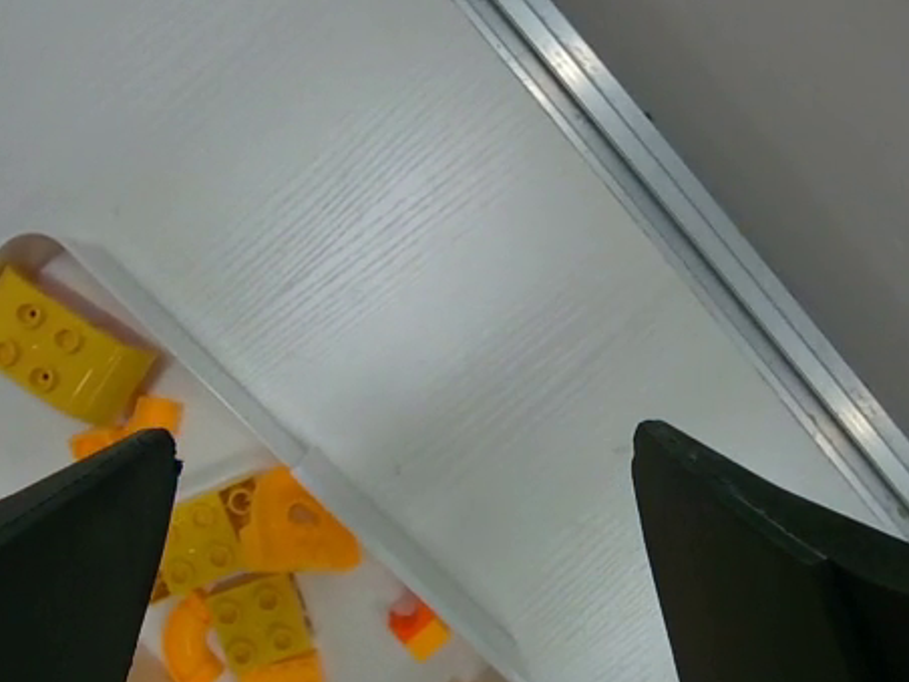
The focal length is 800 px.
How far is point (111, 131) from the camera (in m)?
0.318
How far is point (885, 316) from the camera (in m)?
0.299
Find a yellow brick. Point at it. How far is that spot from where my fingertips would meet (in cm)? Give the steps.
Where the fingertips would meet: at (402, 442), depth ≈ 14.9 cm
Yellow brick: at (27, 334), depth ≈ 27.6 cm
Forward = object depth − fingertip depth = 27.6 − 14.9 = 12.7 cm
Right of the fingertips ≈ -13.5 cm
Down from the fingertips ≈ -2.1 cm
Total distance = √(forward² + right² + down²) = √(12.7² + (-13.5)² + (-2.1)²) = 18.7 cm
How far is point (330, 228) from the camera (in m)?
0.321
